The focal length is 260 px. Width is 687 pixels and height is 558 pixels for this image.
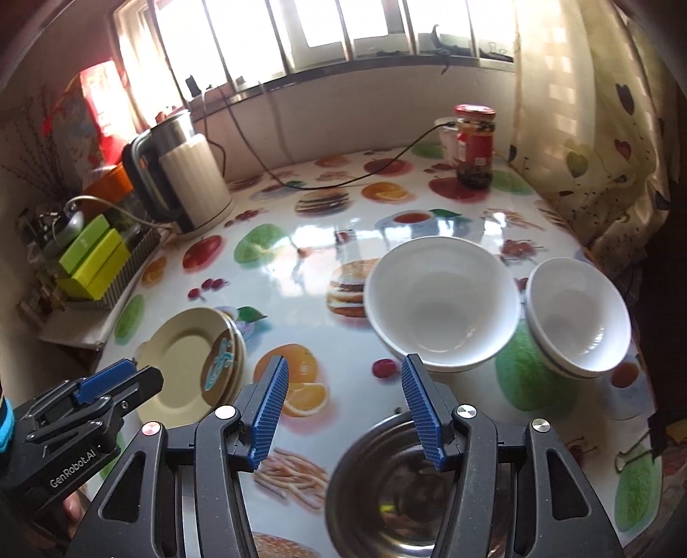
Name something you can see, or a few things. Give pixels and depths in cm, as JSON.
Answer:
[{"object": "steel bowl", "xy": [395, 485], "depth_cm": 15.0}]

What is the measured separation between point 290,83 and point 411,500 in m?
0.700

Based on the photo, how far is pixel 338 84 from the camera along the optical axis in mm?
442

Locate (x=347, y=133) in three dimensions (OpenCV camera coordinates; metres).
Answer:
(0.009, -0.364, 0.532)

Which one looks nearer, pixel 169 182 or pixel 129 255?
pixel 169 182

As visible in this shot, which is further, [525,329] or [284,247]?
[284,247]

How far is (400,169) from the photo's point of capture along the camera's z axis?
461 mm

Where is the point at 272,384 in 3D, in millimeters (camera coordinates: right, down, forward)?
(-26, 35, 91)

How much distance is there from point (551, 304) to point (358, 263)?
21.5cm

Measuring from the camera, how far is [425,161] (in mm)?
472

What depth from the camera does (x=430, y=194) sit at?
0.383 meters

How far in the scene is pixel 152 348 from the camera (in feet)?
0.814

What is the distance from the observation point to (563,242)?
0.259 m

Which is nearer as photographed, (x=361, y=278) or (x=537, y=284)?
(x=537, y=284)

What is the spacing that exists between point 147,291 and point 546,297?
0.557 meters

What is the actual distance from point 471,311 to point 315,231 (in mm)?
247

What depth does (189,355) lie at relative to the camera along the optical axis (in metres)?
0.241

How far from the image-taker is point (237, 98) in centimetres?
46.0
